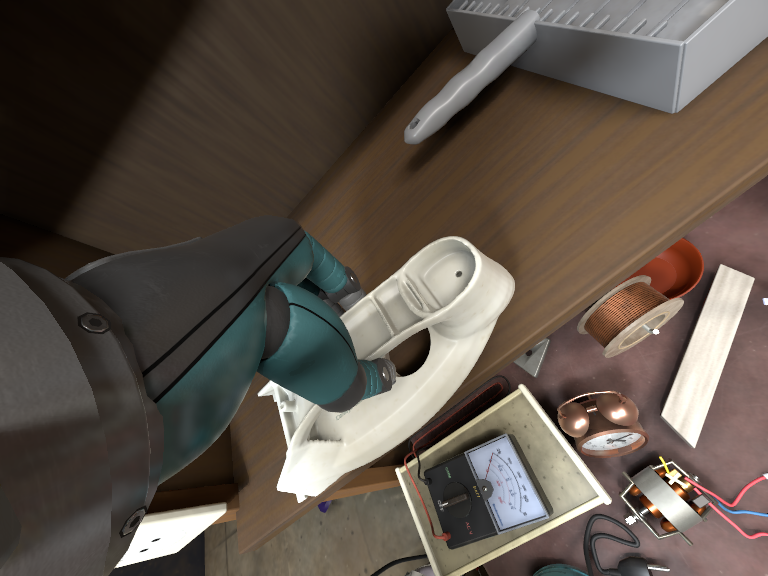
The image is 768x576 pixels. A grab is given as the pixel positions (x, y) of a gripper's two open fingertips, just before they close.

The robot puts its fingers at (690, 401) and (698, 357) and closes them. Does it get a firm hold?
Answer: No

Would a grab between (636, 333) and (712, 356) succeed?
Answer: No

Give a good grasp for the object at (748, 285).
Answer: [[673, 345], [737, 363]]

